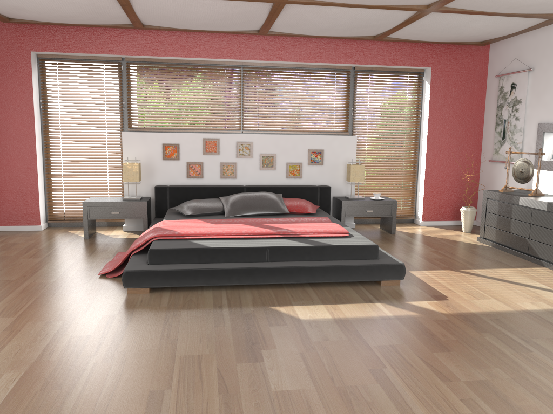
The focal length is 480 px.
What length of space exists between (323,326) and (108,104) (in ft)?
13.9

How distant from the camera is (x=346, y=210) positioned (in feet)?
19.0

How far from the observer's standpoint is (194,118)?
6.12 meters

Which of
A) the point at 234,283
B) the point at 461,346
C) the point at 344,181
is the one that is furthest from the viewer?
the point at 344,181

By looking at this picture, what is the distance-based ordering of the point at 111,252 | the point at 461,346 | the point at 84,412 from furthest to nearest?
the point at 111,252
the point at 461,346
the point at 84,412

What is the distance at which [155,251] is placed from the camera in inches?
144

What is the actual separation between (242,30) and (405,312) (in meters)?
3.78

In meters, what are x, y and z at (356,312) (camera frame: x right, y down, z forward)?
(0.54, 0.72, 3.25)

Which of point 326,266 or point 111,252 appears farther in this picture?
point 111,252

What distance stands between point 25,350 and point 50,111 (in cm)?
398

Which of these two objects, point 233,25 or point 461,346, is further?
point 233,25

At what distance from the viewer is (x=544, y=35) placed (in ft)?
17.4

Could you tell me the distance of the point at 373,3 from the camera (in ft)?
13.9

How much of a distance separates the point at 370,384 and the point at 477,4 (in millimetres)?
3504

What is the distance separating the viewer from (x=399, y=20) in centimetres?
488

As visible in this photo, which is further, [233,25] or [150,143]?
[150,143]

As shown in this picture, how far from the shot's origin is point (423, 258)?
475cm

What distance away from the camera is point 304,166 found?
6.08 meters

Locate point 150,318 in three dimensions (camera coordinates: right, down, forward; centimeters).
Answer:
(-81, 72, 309)

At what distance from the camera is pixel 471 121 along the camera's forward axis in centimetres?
643

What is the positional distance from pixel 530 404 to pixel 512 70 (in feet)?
15.8

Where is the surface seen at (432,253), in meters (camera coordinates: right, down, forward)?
(1.63, 0.48, 4.99)

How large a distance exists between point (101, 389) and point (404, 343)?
1.65 m
